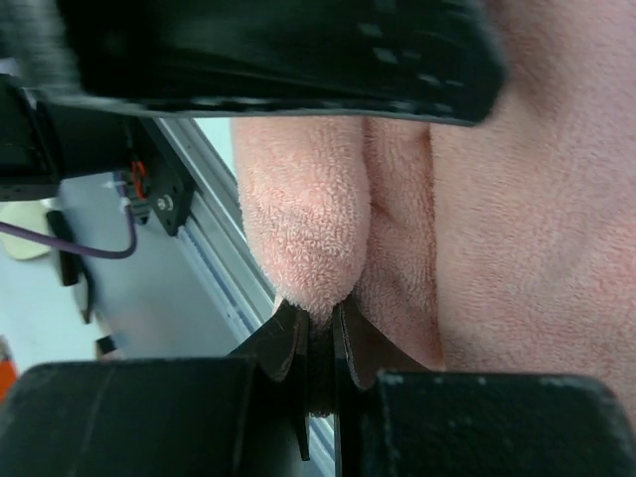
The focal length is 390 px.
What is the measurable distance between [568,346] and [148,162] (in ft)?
1.037

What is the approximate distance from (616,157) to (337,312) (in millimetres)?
78

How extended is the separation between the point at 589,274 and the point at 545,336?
0.022 m

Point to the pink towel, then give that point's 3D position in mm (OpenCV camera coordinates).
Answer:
(298, 209), at (-7, -10, 107)

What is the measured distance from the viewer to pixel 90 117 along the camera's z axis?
0.301 m

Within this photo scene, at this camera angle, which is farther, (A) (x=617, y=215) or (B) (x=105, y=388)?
(A) (x=617, y=215)

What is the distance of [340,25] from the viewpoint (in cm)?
6.8

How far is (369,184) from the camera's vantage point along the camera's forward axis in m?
0.113

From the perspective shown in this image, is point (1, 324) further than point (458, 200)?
Yes

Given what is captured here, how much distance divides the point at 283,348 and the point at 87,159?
29.4cm

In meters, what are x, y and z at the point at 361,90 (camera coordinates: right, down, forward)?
(0.007, -0.030, 0.075)

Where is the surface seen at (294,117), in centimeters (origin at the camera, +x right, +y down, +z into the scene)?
(-0.8, -3.4, 10.5)

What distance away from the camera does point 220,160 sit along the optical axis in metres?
0.263

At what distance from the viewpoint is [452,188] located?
11.3cm

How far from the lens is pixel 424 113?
80 mm

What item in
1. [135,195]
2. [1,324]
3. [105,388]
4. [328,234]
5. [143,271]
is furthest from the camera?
[1,324]

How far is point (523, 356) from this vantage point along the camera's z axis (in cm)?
11.4

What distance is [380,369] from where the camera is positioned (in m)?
0.072
